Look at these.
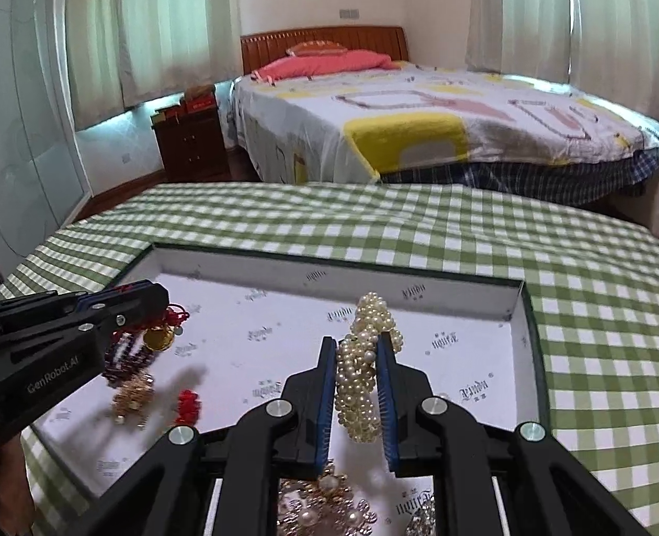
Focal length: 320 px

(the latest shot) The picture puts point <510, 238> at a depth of 0.315 metres.
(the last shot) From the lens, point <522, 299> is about 0.184 metres away.
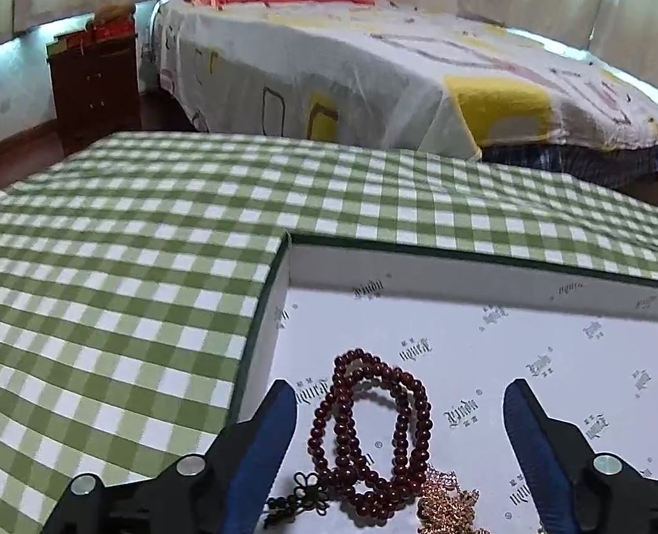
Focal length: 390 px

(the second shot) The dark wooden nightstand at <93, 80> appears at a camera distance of 1.493 metres.
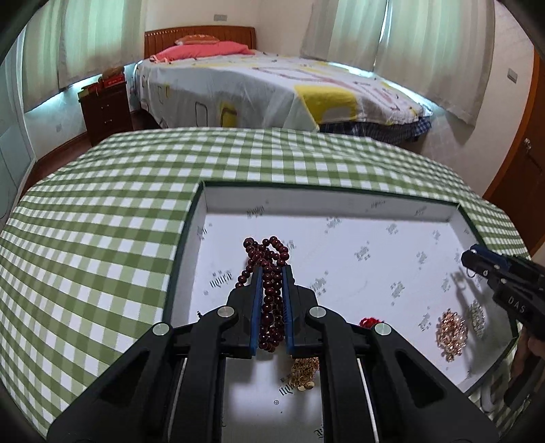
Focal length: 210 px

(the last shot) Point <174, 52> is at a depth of 1.225 metres.
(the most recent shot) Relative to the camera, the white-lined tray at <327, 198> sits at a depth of 0.194 metres.
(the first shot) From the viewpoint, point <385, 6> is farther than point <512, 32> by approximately 0.857 metres.
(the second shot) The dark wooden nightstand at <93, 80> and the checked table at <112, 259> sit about 1.831 metres from each other.
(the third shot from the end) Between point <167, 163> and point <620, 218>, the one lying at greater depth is point <167, 163>.
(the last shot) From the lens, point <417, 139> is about 1.241 metres away.
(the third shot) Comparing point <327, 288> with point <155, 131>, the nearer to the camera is point <327, 288>.
